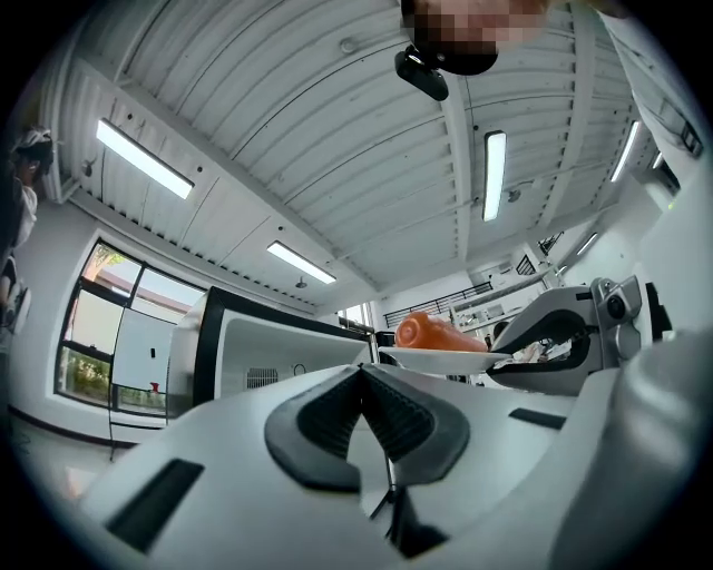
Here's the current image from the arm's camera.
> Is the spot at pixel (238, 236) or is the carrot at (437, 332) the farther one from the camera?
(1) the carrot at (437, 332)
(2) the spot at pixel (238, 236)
2
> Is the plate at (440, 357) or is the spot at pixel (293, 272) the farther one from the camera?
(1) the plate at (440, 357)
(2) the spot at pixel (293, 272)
2
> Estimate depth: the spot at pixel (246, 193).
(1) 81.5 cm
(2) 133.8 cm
2
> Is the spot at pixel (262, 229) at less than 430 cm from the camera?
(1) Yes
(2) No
1
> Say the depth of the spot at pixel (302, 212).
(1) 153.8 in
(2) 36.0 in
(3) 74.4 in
3
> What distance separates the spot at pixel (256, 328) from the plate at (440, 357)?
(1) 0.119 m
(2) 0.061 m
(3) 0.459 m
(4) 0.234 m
4
